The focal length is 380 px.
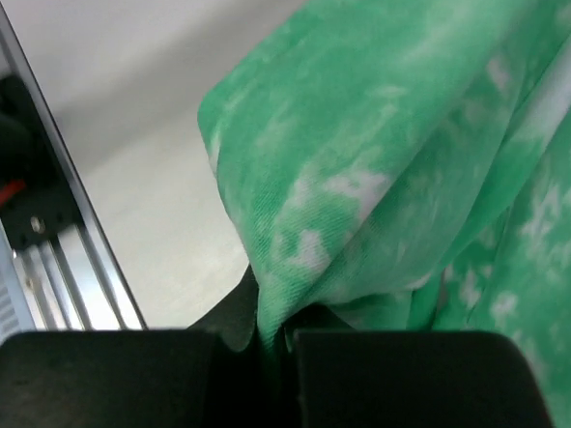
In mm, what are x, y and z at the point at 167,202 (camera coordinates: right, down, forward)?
(-110, -11, 351)

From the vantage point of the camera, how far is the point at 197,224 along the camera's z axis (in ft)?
1.12

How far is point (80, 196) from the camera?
364mm

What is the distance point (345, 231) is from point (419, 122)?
0.04 meters

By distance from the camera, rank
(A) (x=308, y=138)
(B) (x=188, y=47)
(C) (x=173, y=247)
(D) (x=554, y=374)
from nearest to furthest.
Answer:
(A) (x=308, y=138) < (D) (x=554, y=374) < (C) (x=173, y=247) < (B) (x=188, y=47)

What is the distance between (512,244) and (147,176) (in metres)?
0.31

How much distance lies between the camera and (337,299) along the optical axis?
0.345 feet

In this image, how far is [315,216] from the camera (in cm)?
8.6

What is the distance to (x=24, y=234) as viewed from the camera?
35.1 cm

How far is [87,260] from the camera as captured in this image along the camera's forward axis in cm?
34.8

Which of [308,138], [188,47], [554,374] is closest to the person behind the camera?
[308,138]

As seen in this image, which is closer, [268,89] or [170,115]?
[268,89]

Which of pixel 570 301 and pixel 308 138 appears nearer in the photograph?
pixel 308 138

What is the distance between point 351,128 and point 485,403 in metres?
0.08

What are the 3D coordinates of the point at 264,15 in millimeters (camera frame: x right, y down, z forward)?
(-22, -206, 389)

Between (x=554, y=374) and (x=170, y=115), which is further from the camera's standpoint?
(x=170, y=115)

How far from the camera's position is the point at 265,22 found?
1.268 feet

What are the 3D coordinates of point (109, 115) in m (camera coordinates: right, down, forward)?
(-0.182, -0.102, 0.383)

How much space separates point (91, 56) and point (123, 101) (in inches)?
2.97

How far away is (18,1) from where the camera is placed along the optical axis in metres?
0.44

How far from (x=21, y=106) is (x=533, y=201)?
47.1 centimetres

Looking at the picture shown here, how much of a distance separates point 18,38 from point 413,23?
489 mm

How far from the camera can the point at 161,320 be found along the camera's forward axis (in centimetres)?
32.5
